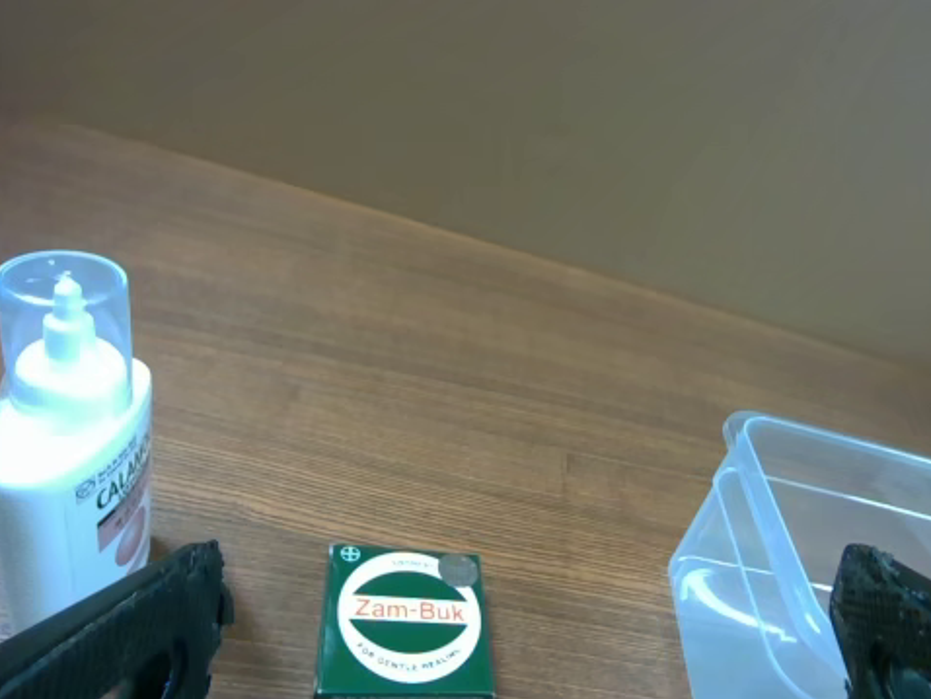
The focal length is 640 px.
> Sweeping your eyes across from the right edge, would the container at (815,493) be seen after or before the midpoint? Answer in JSON.
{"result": "before"}
> If the photo were rotated 360 degrees, which side would the container at (815,493) end up on, right or left? Answer in JSON.
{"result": "right"}
